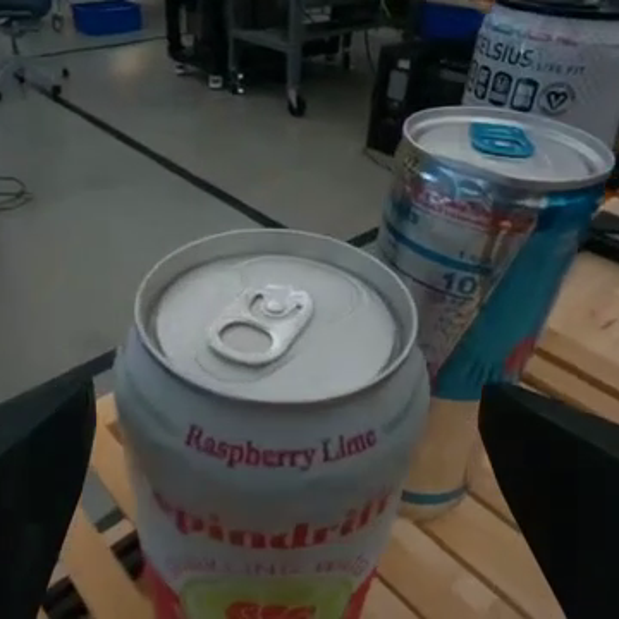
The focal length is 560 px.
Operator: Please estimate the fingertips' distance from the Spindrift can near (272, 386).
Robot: The gap is 0.8 in.
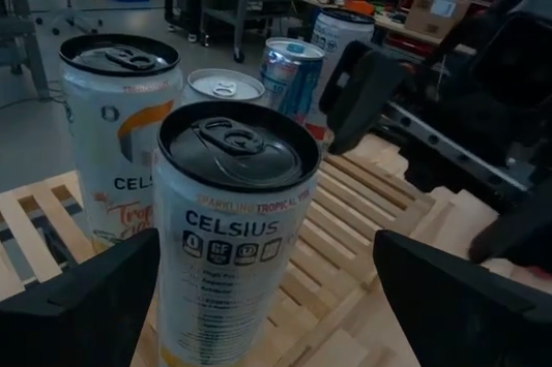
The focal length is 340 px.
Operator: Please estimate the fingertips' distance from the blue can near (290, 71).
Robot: The gap is 7.7 in.
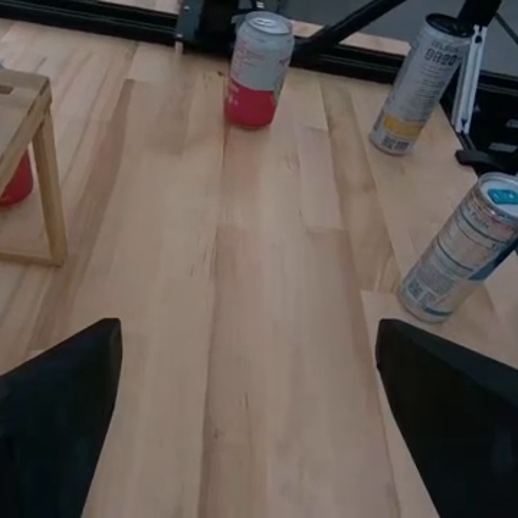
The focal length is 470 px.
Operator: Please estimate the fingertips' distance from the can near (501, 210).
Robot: The gap is 12.0 in.
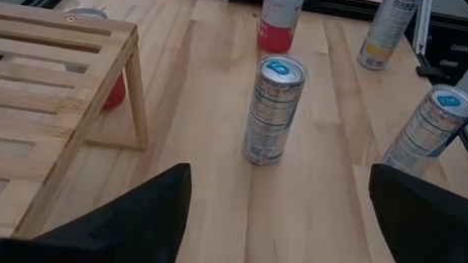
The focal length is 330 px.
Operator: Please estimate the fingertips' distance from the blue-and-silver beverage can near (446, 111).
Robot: The gap is 11.9 in.
